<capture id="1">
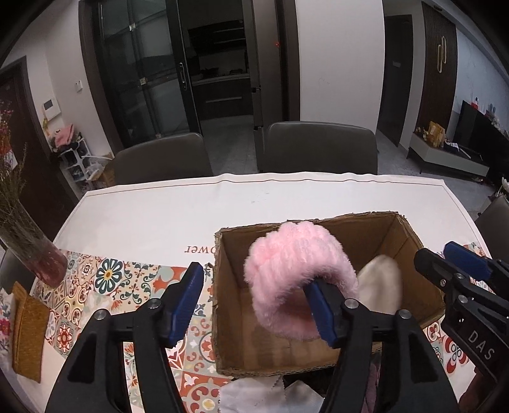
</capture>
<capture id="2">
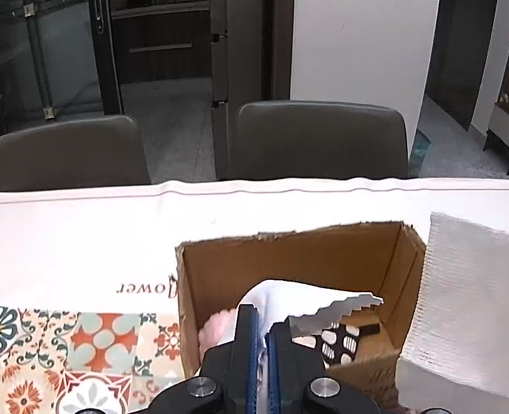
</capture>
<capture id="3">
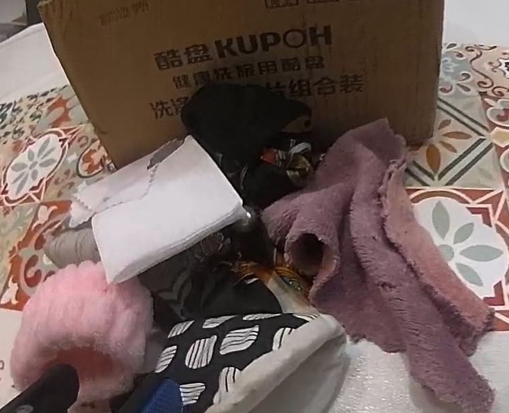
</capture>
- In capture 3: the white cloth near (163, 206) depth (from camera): 0.223m
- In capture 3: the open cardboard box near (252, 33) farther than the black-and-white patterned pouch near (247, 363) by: 0.063m
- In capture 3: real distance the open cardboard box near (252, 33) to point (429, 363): 0.190m
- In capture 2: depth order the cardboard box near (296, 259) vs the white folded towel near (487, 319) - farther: the cardboard box
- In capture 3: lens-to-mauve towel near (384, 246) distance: 0.202m
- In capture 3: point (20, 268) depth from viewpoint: 0.303m
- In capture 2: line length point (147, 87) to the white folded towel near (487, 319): 3.574m
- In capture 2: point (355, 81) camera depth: 1.414m
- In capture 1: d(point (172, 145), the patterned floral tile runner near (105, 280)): 0.436m
